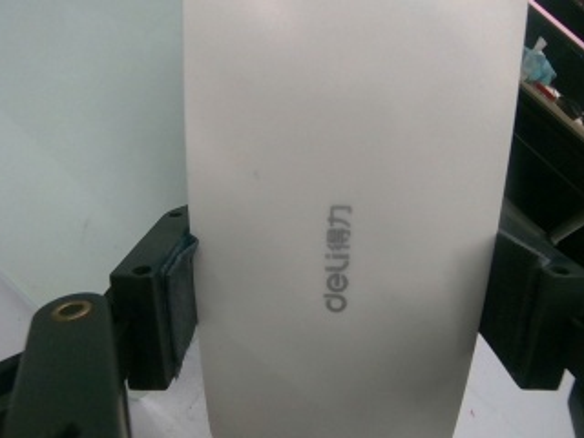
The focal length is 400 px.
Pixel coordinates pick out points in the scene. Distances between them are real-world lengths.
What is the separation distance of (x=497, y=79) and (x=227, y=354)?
0.266 feet

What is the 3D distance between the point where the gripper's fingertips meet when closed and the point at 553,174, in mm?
1544

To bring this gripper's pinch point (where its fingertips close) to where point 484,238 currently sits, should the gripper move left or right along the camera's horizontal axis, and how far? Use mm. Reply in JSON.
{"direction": "right", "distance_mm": 29}

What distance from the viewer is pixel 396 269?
0.272ft

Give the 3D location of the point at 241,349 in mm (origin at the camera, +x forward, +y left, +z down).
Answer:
(91, 11, 30)

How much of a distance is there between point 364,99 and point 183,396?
0.465ft

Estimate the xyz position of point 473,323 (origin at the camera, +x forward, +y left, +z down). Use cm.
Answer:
(8.7, -4.0, 2.3)

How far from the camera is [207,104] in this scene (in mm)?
79

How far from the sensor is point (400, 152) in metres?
0.078

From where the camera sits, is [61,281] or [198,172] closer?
[198,172]

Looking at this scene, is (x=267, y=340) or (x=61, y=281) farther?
(x=61, y=281)

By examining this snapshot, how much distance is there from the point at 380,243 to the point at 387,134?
2.2 centimetres

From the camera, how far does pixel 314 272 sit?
8.4cm

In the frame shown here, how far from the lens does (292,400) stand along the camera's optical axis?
0.304 ft

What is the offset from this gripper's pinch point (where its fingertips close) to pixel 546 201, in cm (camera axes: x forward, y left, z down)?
(129.0, -90.5, -6.8)

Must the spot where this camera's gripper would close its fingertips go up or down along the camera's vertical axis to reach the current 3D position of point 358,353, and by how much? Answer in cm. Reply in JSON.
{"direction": "down", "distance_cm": 2.3}

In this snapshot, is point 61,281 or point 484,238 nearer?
point 484,238

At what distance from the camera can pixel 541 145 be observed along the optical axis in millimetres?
1337

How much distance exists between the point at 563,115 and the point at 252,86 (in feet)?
4.020

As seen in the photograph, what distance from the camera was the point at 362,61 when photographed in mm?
75

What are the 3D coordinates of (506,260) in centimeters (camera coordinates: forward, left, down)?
(7.9, -4.4, 0.8)

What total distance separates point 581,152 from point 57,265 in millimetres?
1103

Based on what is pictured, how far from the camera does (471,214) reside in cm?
8.0

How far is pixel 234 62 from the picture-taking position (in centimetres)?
7.7
